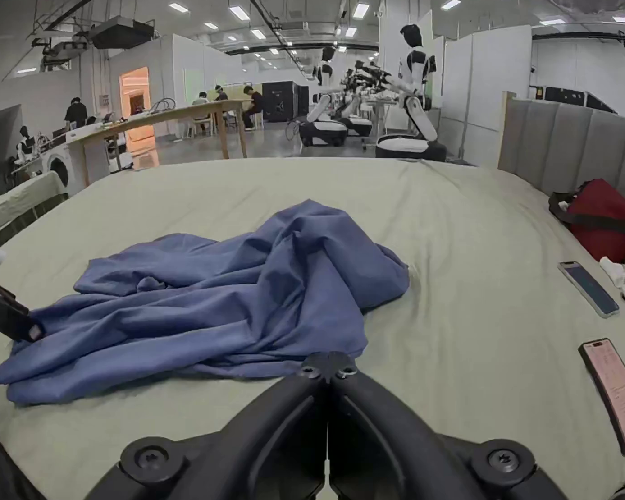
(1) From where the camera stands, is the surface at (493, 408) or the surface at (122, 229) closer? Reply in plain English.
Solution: Closer: the surface at (493, 408)
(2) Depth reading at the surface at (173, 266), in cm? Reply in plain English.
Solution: Looks like 31.7cm.
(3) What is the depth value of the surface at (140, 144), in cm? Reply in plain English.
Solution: Its depth is about 553.1cm.
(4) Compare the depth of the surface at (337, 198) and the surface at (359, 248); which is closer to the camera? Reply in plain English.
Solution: It's the surface at (359, 248).
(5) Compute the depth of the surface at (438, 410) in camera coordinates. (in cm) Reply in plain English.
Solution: Its depth is about 17.6cm.
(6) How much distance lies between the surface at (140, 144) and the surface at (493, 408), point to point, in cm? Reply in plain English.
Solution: Roughly 779.3cm in a straight line.
